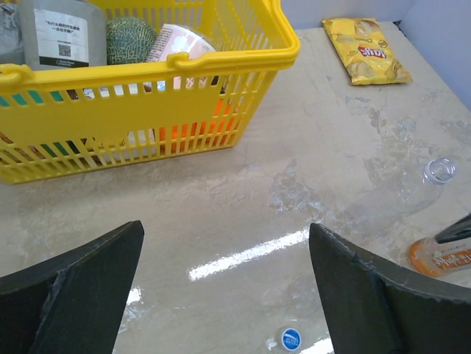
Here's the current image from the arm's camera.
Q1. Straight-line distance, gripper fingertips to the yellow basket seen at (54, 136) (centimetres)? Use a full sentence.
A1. From the end effector fingertips to the yellow basket it is 31.6 centimeters.

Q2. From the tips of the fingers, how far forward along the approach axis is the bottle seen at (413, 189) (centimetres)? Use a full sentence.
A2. Along the gripper's pointing direction, the bottle seen at (413, 189) lies ahead of the fingertips by 17.5 centimeters.

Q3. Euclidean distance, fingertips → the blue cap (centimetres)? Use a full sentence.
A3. Measured at the fingertips, my distance to the blue cap is 33.0 centimeters.

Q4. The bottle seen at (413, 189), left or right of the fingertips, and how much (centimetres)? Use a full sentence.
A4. For the fingers to line up with the bottle seen at (413, 189), the hand should shift 25.4 centimeters to the right.

